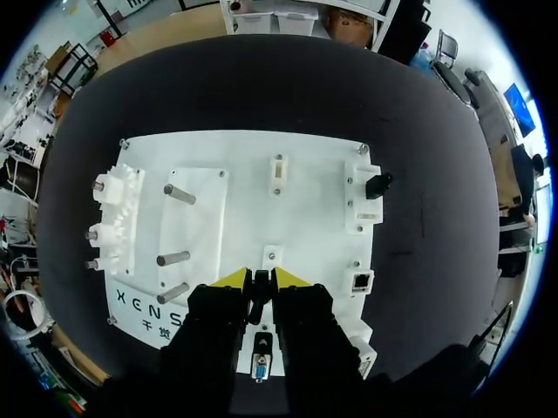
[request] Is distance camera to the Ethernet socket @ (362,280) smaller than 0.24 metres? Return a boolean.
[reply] true
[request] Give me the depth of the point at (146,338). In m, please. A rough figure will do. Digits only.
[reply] 0.14
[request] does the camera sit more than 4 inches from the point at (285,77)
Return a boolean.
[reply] true
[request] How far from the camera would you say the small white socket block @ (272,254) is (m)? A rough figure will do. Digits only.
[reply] 0.15
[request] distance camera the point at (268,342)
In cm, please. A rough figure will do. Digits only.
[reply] 12
